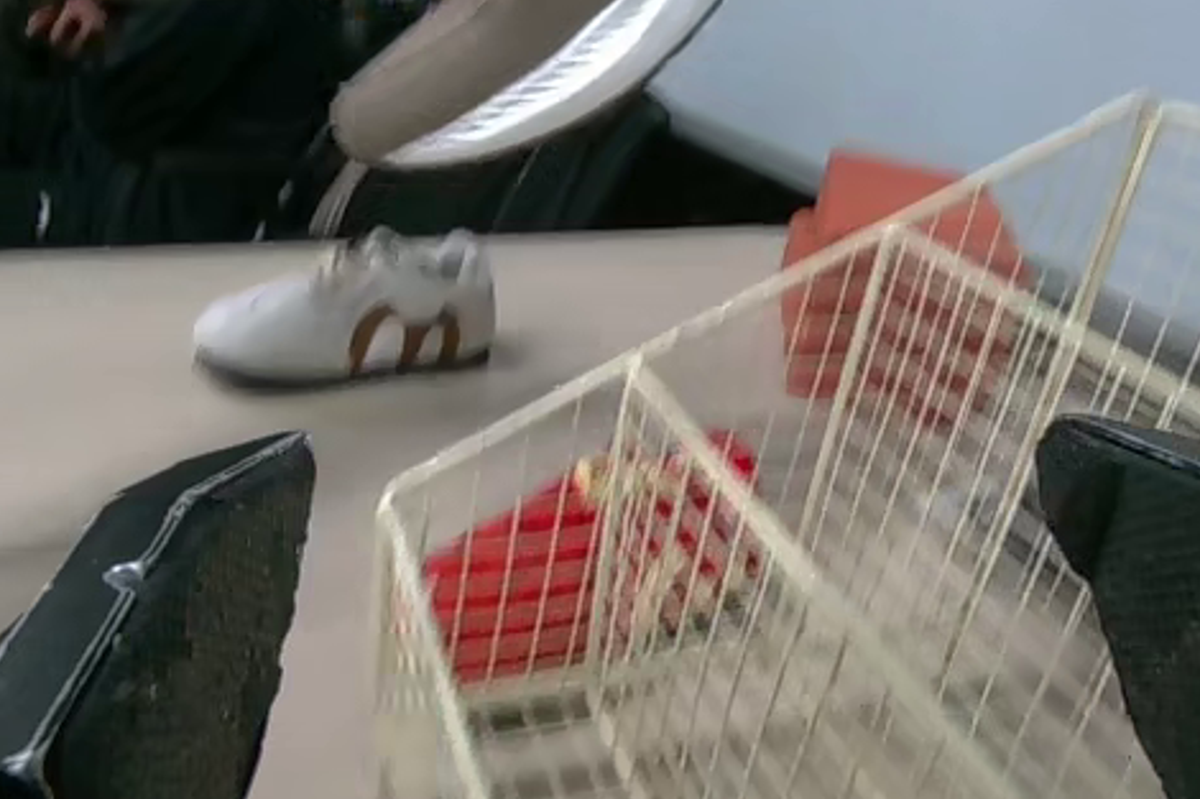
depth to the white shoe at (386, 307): 49.8 cm
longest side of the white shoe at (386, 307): 14.6 cm
